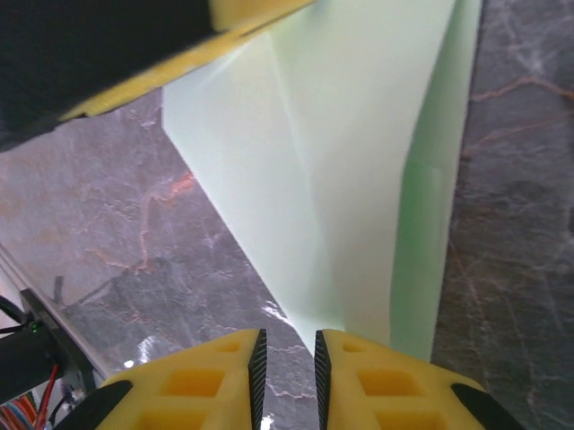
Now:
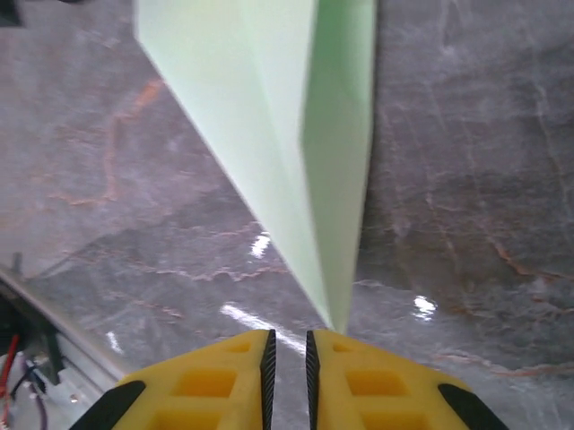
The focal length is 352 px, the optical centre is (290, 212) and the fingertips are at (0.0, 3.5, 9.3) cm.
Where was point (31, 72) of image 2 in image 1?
[71, 133]
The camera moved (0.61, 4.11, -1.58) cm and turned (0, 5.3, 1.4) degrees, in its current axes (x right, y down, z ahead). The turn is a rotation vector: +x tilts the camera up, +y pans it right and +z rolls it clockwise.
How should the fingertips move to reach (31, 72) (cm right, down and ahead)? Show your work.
In image 1: (71, 133)
Lens distortion: small
With the camera's turn undone = (71, 133) rotated by (0, -5.3, -1.4) degrees = (21, 134)
Shift in y = 134 - 72 = 62 px
Pixels from centre = 134 - 212 = -78 px
Depth = (focal length × move down - pixels from centre × move ahead) / shift = (352 × 4.11 - (-78) × (-1.58)) / 62 = (1446.72 - 123.24) / 62 = 1323.48 / 62 = 21.3 cm
Right of the camera ≈ -15.9 cm
Down from the camera ≈ -8.6 cm
Offset = (right, down, depth) - fingertips = (-15.9, -8.6, 21.3) - (0.0, 3.5, 9.3) = (-15.9, -12.1, 12.0) cm
Between the fingers? no
